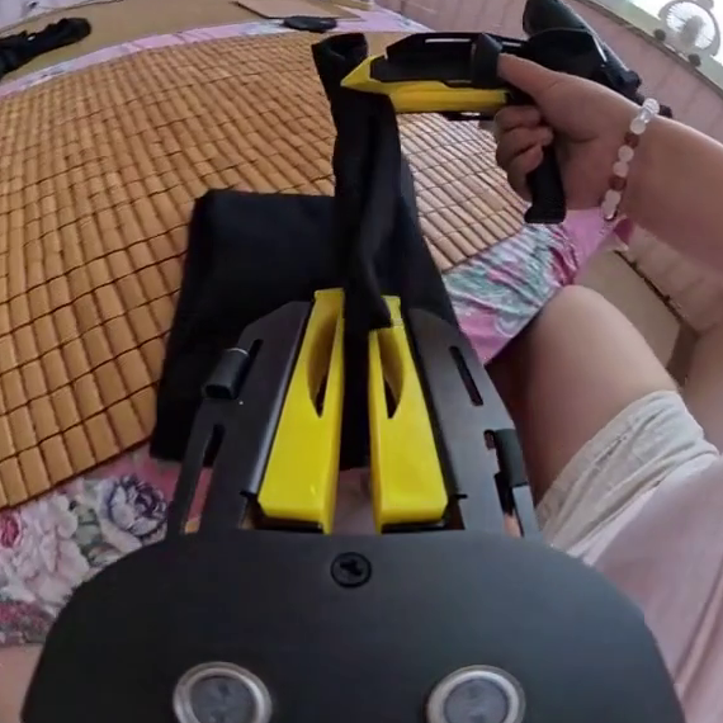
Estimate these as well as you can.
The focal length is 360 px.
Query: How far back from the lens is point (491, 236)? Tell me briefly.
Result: Point (491, 236) sits 49.2 cm from the camera.
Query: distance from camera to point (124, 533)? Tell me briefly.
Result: Point (124, 533) appears at a camera distance of 25.6 cm.
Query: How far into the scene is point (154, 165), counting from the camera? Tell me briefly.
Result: Looking through the camera, point (154, 165) is about 43.1 cm away.
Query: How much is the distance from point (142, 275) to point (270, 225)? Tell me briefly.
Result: The distance of point (142, 275) from point (270, 225) is about 16.3 cm.
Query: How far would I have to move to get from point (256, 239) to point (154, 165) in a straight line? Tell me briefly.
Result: A straight line from point (256, 239) to point (154, 165) would be 25.0 cm long.
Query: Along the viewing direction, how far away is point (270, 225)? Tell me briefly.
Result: Point (270, 225) appears at a camera distance of 39.9 cm.
